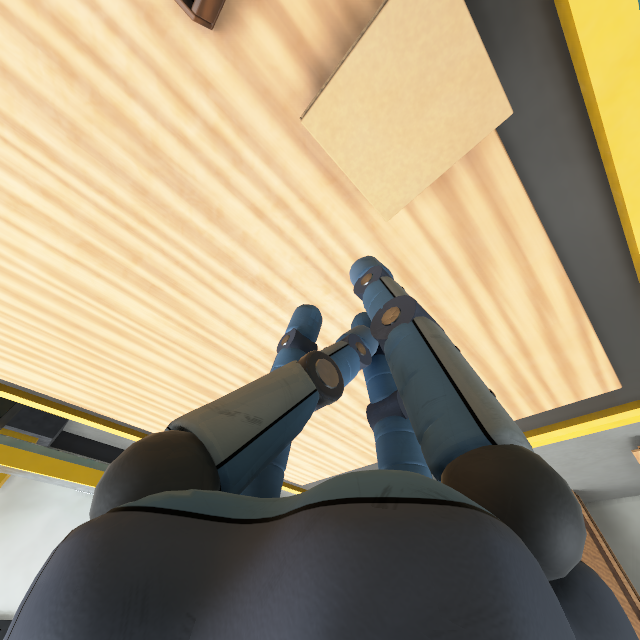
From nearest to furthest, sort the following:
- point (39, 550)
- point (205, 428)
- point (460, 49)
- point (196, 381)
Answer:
1. point (205, 428)
2. point (460, 49)
3. point (196, 381)
4. point (39, 550)

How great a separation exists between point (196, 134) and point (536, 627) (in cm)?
49.6

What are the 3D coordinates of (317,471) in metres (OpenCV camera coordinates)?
(-0.012, 0.720, 1.226)

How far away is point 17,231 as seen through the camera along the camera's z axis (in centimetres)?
48.3

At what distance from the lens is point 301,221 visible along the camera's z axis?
0.447 meters

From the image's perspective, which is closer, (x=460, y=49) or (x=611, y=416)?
(x=460, y=49)

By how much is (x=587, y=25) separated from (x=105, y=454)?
4458mm

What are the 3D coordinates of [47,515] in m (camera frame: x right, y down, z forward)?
(-2.692, 1.931, 2.551)

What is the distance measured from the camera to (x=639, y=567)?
3.198m

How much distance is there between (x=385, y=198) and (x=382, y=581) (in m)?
0.358

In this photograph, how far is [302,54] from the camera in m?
0.313

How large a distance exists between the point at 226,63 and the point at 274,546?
18.32 inches

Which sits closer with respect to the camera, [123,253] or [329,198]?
[329,198]

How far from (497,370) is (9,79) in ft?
3.431

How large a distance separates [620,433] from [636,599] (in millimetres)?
1920

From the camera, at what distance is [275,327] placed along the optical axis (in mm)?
616

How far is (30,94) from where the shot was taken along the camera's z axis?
350 mm

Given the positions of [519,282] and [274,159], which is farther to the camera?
[519,282]

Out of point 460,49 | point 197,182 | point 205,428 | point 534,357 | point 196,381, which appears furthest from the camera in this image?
point 196,381

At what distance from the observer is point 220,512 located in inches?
1.46

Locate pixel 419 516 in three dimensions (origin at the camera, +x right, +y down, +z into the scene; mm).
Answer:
(10, 20, 26)

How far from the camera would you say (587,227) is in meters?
0.457

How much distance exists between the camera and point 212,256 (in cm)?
49.9
